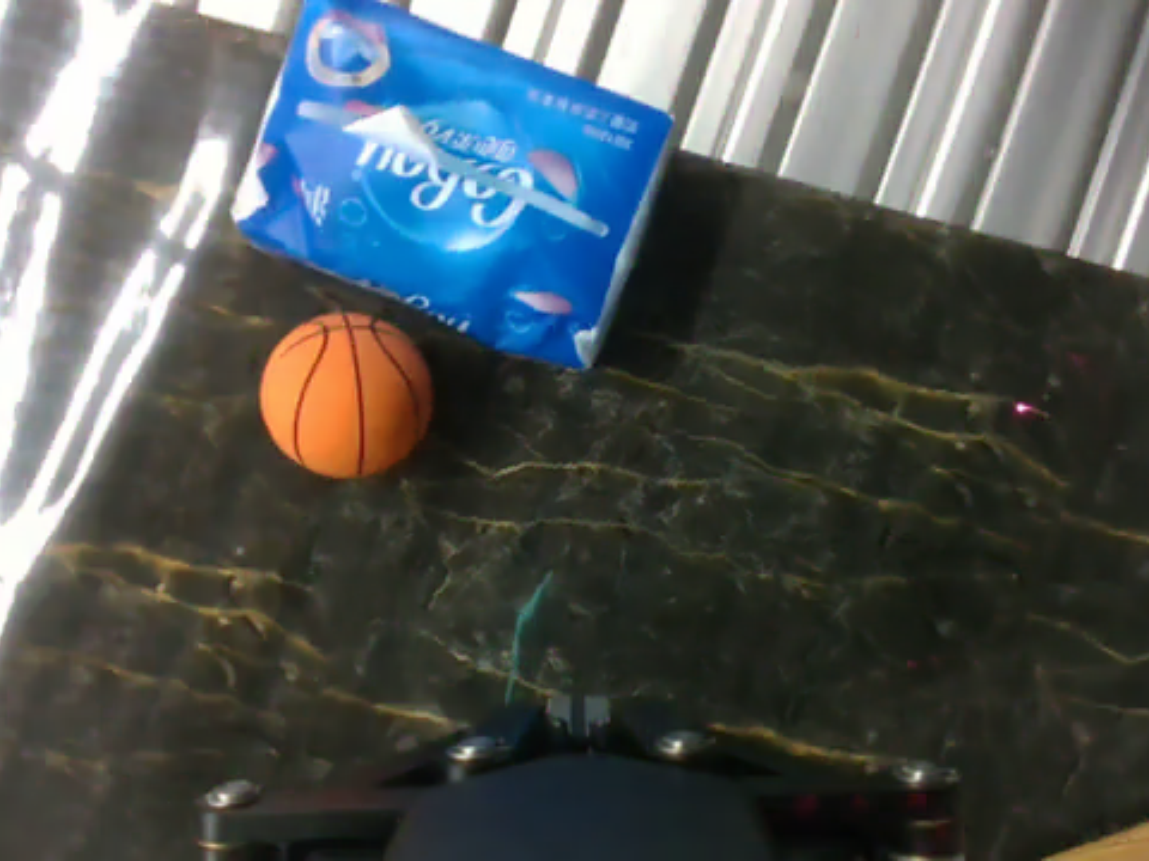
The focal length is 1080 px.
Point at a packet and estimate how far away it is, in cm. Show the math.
Location: (451, 180)
Endpoints: (269, 109), (632, 250)
Size in pixels = √((632 - 269)² + (250 - 109)²) = 389 px
Physical size ≈ 13.7 cm
Depth = focal length × physical size / size in pixels = 1080 × 13.7 / 389 = 38.0 cm
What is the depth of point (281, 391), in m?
0.372
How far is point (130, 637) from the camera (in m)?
0.425
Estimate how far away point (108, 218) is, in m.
0.427
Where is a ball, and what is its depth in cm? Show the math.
Location: (343, 379)
Endpoints: (262, 395), (429, 395)
Size in pixels = 429 - 262 = 167 px
Physical size ≈ 5.7 cm
Depth = focal length × physical size / size in pixels = 1080 × 5.7 / 167 = 36.9 cm
